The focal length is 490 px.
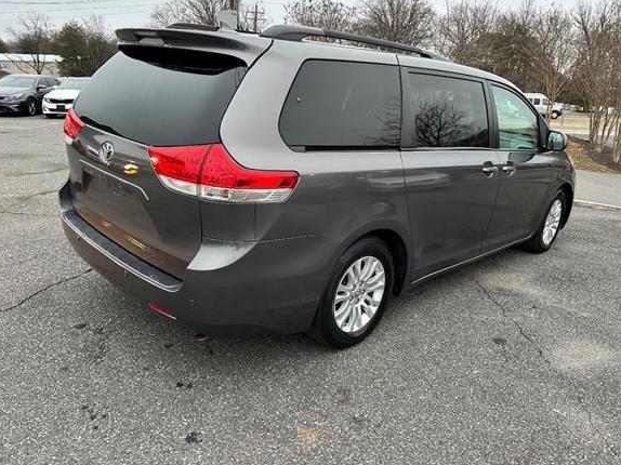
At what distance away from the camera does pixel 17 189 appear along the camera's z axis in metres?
6.40

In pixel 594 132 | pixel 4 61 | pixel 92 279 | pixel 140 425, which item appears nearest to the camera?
pixel 140 425

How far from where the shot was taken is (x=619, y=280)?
14.9 ft

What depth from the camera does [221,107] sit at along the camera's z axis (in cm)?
227

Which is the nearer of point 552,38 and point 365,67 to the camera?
point 365,67

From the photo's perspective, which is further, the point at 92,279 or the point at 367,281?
the point at 92,279

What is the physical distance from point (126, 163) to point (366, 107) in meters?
1.35

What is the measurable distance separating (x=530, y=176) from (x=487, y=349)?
1.89 metres

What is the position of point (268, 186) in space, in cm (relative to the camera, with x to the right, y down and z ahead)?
(-19, -21, 225)

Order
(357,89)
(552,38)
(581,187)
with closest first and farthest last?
1. (357,89)
2. (581,187)
3. (552,38)

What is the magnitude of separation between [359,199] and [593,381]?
1757mm

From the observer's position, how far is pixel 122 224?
8.87 ft

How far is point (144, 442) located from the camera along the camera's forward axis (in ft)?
7.20

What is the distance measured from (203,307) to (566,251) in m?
4.45

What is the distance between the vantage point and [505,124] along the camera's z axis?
4.05 m

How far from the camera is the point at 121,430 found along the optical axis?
2.26 m

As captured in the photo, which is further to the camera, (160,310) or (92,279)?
(92,279)

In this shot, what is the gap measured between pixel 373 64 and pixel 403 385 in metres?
1.85

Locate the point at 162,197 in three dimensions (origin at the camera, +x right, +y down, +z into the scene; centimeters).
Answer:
(-70, -17, 235)

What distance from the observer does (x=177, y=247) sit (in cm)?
239

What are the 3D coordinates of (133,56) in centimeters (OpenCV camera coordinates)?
(-105, -105, 290)

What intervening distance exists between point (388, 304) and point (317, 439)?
158 centimetres

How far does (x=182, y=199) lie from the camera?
89.5 inches
